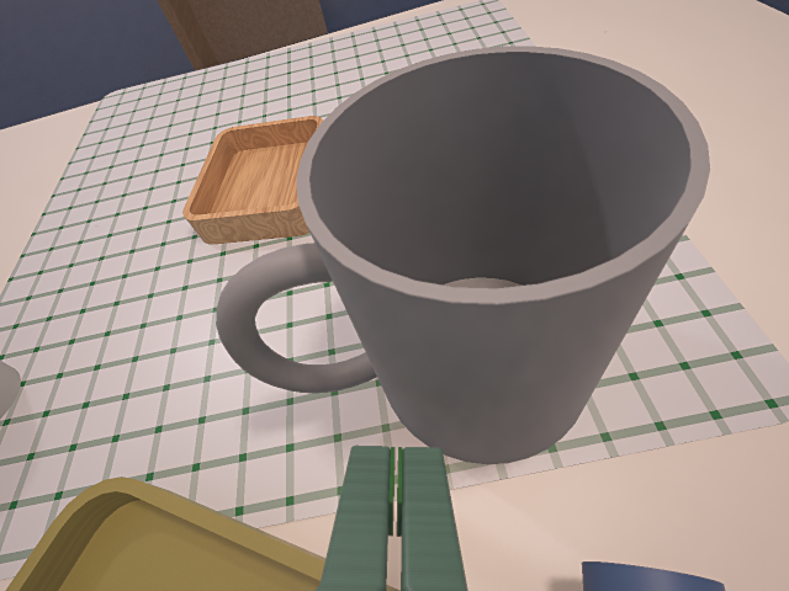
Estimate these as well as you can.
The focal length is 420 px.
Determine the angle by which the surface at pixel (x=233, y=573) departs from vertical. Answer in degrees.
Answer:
90°
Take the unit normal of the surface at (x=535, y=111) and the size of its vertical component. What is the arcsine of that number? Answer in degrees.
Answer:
0°
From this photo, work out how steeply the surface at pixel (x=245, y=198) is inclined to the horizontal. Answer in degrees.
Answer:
0°
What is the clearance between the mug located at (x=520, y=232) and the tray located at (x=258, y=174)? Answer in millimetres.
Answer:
77 mm
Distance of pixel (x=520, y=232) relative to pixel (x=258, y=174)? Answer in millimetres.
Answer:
178 mm
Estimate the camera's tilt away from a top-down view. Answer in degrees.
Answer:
36°
